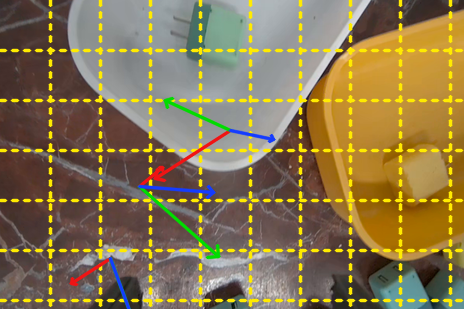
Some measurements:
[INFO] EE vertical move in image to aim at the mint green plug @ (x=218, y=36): Up
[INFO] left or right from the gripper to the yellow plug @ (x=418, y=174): Right
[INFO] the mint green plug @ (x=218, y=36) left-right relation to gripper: Left
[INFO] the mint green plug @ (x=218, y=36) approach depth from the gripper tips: 168 millimetres
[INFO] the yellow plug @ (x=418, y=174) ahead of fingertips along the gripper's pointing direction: 140 millimetres
